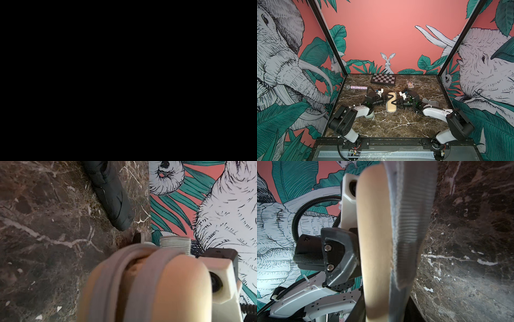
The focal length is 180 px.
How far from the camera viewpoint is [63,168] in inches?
10.09

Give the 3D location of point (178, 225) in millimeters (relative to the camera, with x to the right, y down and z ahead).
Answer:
(207, -61, 713)

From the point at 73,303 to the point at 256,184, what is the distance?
2.320 feet

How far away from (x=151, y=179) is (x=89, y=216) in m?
0.523

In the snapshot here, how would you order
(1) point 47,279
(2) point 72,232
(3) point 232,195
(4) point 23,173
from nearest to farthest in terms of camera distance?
(4) point 23,173 < (1) point 47,279 < (2) point 72,232 < (3) point 232,195

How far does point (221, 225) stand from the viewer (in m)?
0.647

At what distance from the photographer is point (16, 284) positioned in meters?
0.191

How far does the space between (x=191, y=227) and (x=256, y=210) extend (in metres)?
0.243

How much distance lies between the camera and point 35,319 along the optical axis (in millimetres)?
207

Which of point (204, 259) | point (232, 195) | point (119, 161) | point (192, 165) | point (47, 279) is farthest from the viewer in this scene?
point (192, 165)

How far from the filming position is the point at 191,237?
691 mm

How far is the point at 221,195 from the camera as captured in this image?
25.48 inches

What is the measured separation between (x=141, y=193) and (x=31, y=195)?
41.3cm

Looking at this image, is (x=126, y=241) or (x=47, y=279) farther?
(x=126, y=241)

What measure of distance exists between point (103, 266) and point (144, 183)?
571mm

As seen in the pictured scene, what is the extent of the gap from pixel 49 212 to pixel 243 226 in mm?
656

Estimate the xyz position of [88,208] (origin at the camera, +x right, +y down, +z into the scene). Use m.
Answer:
(-0.062, -0.050, 0.307)

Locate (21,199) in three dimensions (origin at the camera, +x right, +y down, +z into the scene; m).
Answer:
(-0.106, -0.040, 0.200)

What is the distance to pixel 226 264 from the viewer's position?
13.2cm

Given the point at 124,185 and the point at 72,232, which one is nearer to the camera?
the point at 72,232

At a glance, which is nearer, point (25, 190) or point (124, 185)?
point (25, 190)

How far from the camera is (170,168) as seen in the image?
72.3 centimetres

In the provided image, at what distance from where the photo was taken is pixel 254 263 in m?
0.602
